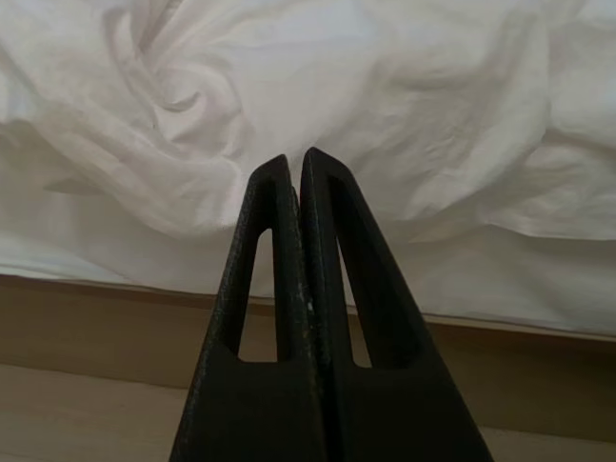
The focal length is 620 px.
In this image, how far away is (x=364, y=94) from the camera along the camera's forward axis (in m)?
0.380

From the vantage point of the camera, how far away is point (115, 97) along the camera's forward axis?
0.323 m

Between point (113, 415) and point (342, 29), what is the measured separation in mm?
668

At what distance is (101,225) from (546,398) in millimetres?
536

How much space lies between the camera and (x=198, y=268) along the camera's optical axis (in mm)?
564

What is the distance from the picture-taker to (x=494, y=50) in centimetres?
40.2

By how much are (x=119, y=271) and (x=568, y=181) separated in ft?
1.295

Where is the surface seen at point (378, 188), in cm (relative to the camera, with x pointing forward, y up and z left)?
(39.2, 2.7, -4.3)

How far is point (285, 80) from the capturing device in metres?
0.377

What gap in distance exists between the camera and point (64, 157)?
0.317 meters

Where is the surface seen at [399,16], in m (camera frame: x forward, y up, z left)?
(0.394, 0.136, -0.057)

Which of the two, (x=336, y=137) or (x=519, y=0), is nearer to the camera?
(x=336, y=137)

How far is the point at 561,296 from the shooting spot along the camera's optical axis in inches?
22.04

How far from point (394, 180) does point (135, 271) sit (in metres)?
0.295

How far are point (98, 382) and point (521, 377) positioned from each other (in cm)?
56.1

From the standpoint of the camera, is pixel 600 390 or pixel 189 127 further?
pixel 600 390

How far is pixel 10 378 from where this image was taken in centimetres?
87.4

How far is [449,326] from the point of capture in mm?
629

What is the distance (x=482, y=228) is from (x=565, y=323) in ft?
0.469

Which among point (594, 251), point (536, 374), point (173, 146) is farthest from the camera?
point (536, 374)

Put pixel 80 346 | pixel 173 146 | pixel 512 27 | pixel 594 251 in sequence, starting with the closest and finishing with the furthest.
1. pixel 173 146
2. pixel 512 27
3. pixel 594 251
4. pixel 80 346

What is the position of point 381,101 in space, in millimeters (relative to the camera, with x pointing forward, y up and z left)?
(382, 79, -44)
